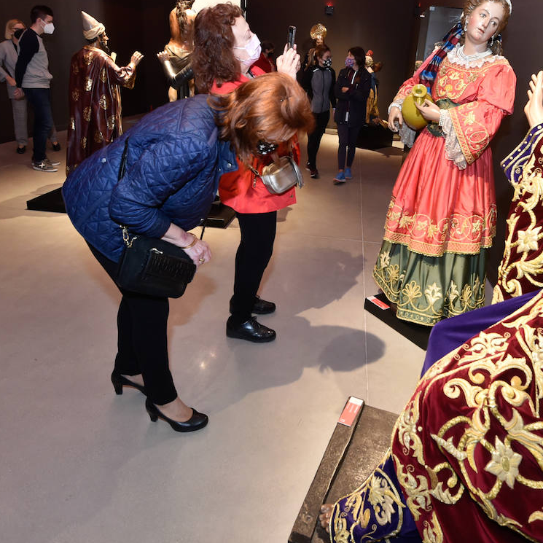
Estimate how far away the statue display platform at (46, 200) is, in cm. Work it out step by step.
Edge pixels: (26, 202), (64, 202)
True size ≈ 33.4 cm
Apparent size = 64 - 26 = 38 px
Focal length ≈ 490 px
Depth = focal length · true size / apparent size = 490 · 33.4 / 38 = 430.7 cm
